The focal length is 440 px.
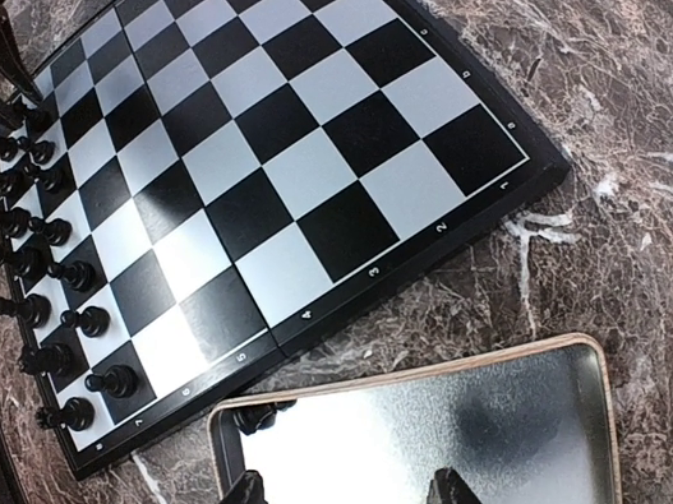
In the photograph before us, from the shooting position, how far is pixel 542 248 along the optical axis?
174 millimetres

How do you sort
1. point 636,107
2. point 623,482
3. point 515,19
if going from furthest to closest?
point 515,19 → point 636,107 → point 623,482

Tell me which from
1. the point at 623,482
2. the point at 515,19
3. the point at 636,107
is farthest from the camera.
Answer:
the point at 515,19

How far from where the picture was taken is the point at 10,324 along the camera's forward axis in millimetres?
231

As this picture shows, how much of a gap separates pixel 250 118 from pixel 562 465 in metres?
0.209

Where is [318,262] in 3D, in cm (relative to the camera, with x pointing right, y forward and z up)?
(-0.7, 17.6, -0.4)

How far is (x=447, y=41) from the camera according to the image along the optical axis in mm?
186

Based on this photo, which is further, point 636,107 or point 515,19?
point 515,19

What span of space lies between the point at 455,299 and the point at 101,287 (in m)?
0.169

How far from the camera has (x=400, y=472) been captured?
0.166m

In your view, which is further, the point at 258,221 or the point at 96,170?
the point at 96,170

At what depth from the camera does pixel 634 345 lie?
155mm

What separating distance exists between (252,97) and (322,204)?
6.8 centimetres

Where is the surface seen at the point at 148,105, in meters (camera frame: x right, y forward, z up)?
(-0.103, 0.216, 0.081)

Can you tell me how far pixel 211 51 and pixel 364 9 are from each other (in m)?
0.084

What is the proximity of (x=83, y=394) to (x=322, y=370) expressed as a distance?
0.125m

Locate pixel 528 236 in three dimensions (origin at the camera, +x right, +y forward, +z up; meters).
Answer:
(0.082, 0.176, 0.007)

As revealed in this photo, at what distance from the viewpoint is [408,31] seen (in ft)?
0.627

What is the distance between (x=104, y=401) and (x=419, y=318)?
15.6 cm

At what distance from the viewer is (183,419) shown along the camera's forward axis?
6.95 inches

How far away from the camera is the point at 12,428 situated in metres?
0.216

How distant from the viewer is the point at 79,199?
214 mm

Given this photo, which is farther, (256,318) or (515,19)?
(515,19)
